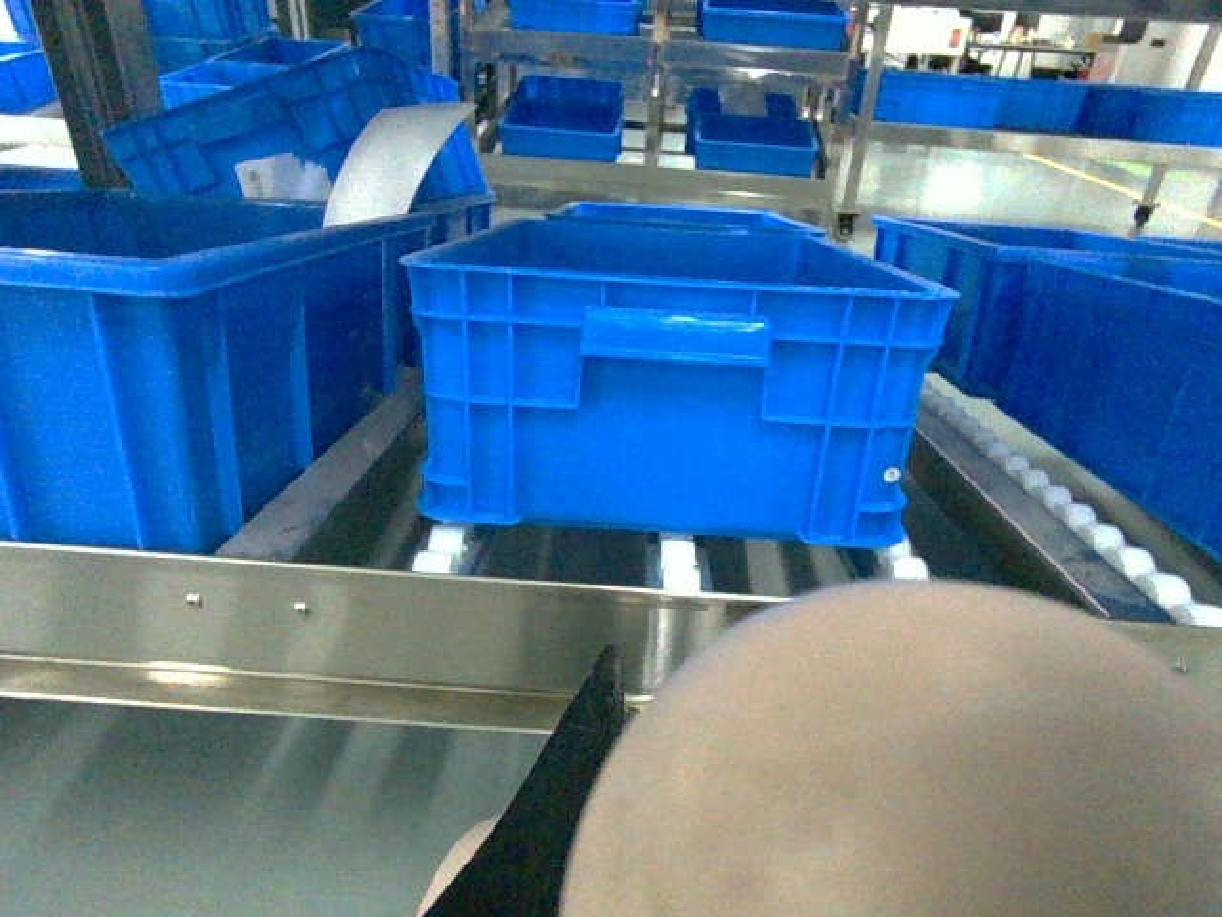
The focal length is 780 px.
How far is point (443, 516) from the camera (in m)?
0.490
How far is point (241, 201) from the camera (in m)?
0.812
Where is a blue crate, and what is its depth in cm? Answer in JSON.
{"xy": [739, 363], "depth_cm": 42.8}
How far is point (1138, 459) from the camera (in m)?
0.621
